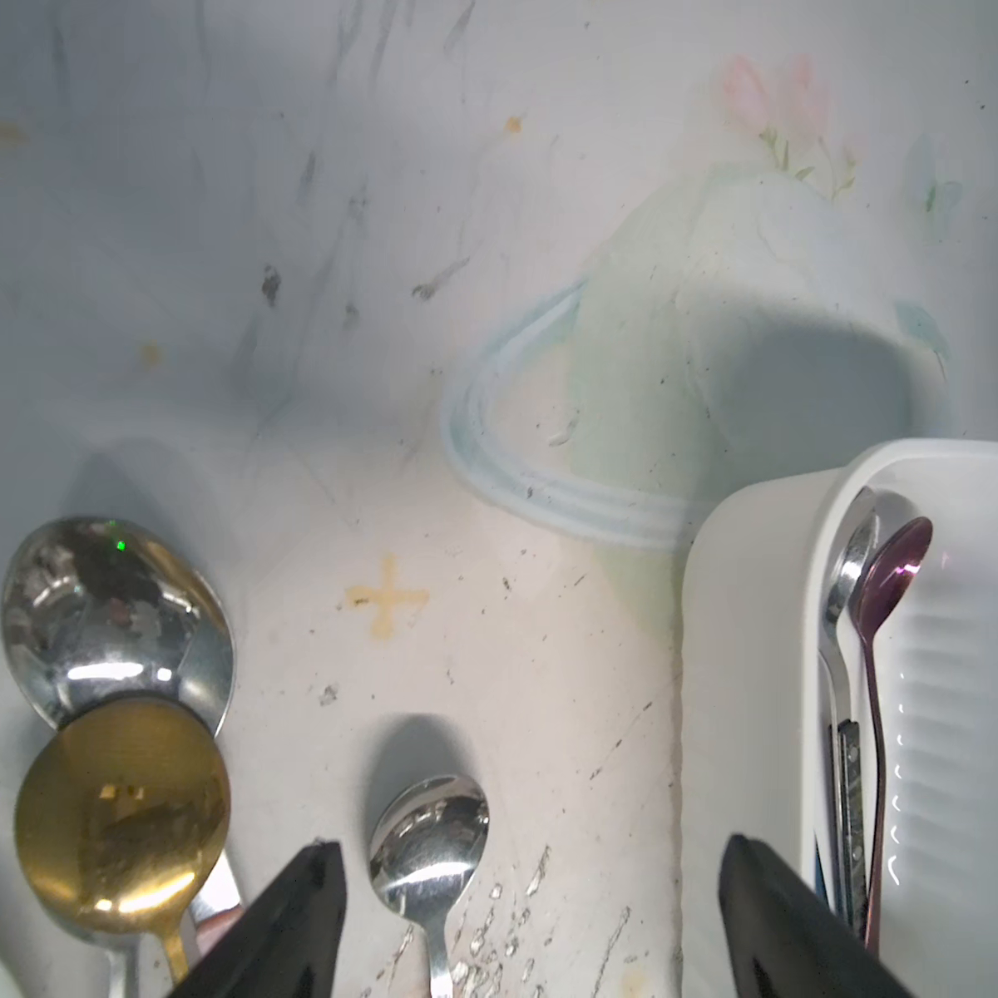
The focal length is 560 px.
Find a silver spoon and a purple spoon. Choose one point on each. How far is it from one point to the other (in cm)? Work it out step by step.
Silver spoon: pixel (430, 833), depth ≈ 15.0 cm
Purple spoon: pixel (891, 573), depth ≈ 24.4 cm
Difference in the image plane ≈ 19.2 cm
Depth difference = 24.4 − 15.0 = 9.4 cm
Total distance = √(difference in the image plane² + depth difference²) = √(19.2² + 9.4²) = 21.4 cm
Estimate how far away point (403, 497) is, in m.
0.165
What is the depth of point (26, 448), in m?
0.126
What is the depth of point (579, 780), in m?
0.197
